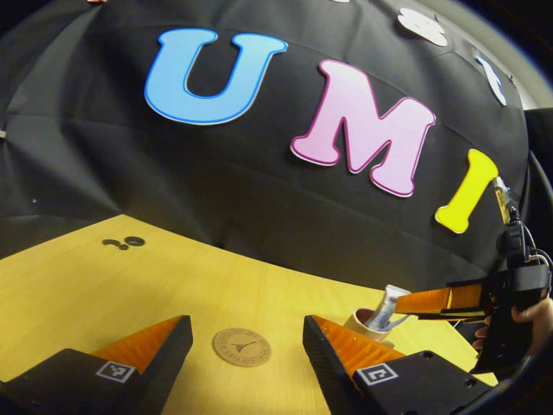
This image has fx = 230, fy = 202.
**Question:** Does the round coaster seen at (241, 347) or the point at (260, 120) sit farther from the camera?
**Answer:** The point at (260, 120).

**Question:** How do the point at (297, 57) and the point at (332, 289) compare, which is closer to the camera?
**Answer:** The point at (297, 57).

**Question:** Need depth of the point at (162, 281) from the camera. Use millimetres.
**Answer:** Approximately 347 mm.

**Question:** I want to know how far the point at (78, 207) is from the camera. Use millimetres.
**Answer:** Approximately 456 mm.

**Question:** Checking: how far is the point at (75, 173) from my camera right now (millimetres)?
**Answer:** Approximately 435 mm.

